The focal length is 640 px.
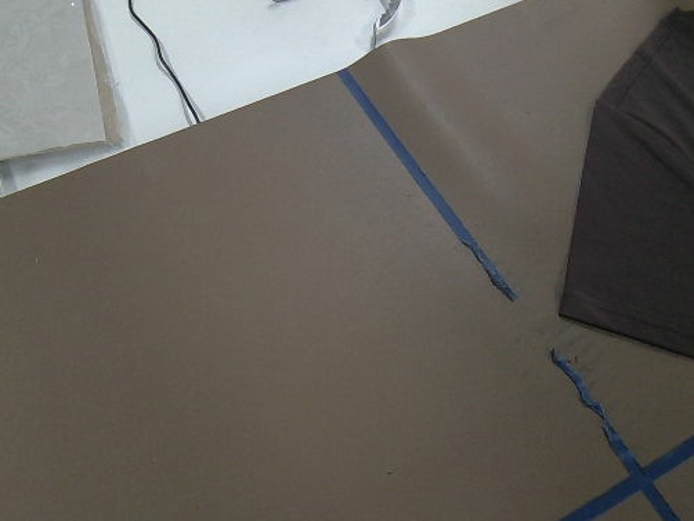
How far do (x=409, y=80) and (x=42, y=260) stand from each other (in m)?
0.340

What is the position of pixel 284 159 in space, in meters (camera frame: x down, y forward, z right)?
(-0.082, 0.528, -0.052)

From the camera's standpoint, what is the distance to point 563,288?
488 mm

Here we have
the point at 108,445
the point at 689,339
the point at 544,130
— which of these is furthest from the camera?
the point at 544,130

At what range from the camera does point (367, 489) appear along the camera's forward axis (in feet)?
1.331

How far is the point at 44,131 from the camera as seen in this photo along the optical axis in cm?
64.1

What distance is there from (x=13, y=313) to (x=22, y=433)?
90mm

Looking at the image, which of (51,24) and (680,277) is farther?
(51,24)

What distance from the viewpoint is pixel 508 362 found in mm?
456

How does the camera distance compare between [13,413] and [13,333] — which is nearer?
[13,413]

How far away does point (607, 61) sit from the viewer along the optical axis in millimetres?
609

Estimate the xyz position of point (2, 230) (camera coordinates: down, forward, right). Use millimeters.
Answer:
(-23, 478, -263)

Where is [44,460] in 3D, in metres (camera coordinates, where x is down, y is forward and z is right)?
(0.129, 0.399, -0.194)

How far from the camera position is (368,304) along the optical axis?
47.0 cm

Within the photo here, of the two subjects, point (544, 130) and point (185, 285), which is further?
point (544, 130)

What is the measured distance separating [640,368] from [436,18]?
19.25 inches

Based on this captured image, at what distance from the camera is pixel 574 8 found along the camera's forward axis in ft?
2.100

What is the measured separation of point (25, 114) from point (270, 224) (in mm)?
334

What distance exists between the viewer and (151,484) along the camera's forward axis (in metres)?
0.397

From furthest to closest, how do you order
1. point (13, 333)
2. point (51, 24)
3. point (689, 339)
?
point (51, 24) > point (689, 339) > point (13, 333)

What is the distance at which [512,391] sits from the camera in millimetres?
446

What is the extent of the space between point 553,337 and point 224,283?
0.241 m

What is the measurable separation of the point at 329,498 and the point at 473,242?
0.725 feet
